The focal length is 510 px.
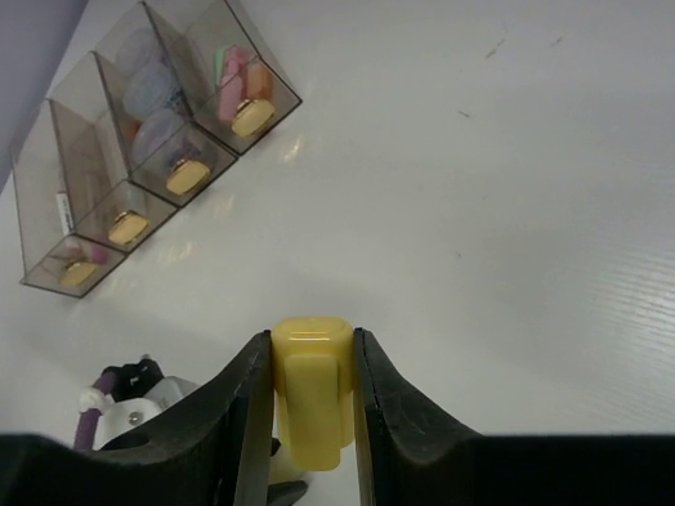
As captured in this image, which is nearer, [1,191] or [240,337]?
[240,337]

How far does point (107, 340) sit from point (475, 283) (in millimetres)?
357

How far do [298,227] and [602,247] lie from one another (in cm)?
22.0

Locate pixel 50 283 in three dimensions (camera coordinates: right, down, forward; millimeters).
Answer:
(-279, 30, 489)

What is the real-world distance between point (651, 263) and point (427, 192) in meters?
0.146

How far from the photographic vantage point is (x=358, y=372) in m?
0.113

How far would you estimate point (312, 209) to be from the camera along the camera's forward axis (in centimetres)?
41.1

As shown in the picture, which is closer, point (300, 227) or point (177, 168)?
point (300, 227)

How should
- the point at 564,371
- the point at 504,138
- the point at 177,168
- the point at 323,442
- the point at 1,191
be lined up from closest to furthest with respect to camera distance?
1. the point at 323,442
2. the point at 564,371
3. the point at 504,138
4. the point at 177,168
5. the point at 1,191

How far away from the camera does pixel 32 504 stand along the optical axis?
1.32 inches

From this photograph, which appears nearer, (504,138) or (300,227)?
(504,138)

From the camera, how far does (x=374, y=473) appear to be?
71 millimetres

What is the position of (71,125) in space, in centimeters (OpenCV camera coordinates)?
(-30.2, -14.4, 57.9)

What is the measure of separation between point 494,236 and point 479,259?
0.017 m

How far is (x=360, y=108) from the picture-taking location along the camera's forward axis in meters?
0.421

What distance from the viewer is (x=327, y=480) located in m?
0.327

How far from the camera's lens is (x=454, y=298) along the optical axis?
32.7 centimetres

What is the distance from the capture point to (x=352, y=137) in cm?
41.4

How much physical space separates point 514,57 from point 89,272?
0.423 metres

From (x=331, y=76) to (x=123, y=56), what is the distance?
9.77 inches

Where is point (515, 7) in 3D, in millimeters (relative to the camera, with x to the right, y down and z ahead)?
(130, -179, 378)

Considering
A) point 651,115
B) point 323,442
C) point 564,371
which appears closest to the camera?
point 323,442

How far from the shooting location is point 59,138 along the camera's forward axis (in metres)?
0.542
